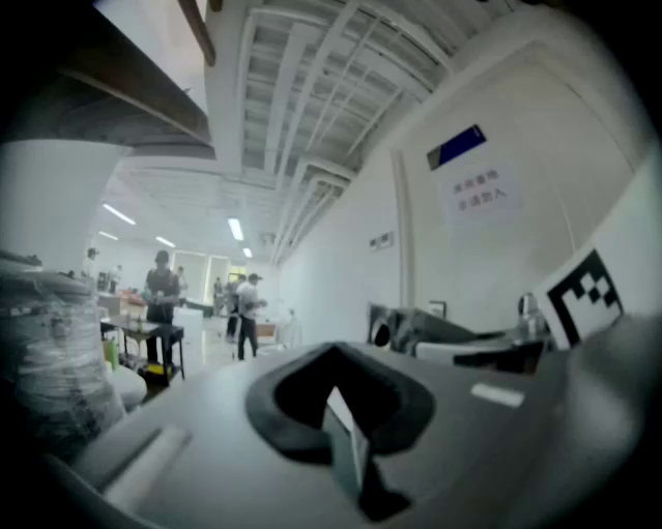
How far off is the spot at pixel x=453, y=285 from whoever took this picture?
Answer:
48.5 centimetres
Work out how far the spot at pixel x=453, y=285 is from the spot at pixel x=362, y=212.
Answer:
85.9 centimetres
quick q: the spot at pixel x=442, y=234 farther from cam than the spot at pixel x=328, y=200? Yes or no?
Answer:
no
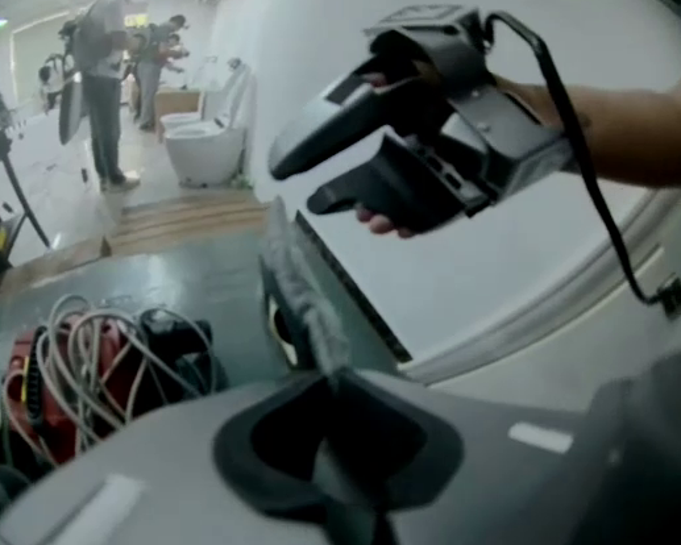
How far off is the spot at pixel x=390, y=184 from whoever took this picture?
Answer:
14.3 centimetres
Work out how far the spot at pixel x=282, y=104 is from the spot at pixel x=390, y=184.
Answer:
124.2 centimetres
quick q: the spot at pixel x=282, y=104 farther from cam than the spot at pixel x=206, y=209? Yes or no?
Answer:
no
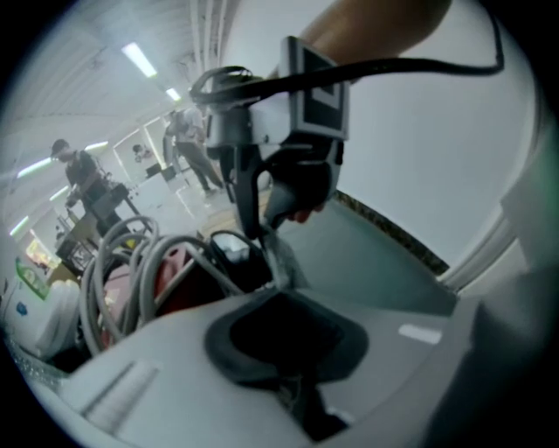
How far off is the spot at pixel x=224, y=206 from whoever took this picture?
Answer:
160.7 centimetres
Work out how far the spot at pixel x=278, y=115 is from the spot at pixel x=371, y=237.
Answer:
71.3 centimetres
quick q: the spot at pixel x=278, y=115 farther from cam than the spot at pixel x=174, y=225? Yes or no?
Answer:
no
